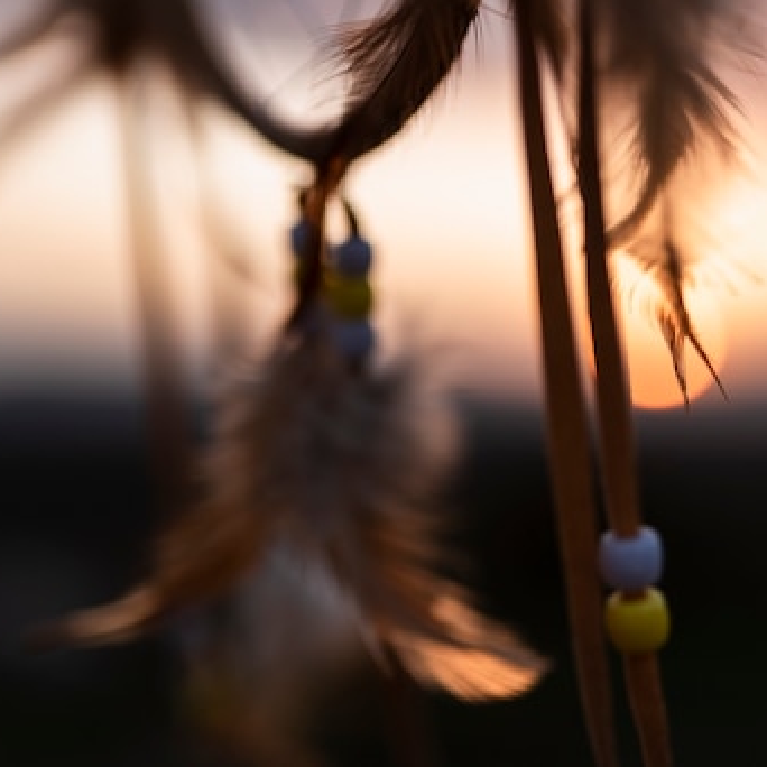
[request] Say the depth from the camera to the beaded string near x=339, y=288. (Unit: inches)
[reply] 12.3
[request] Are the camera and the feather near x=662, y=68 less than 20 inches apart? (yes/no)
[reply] Yes
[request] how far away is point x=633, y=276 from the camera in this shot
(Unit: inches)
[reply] 10.6
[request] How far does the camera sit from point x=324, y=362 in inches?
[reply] 12.7
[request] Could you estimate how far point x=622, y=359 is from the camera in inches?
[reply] 10.8
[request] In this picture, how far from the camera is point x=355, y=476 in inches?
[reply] 12.6
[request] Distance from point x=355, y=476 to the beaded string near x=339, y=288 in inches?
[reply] 1.2
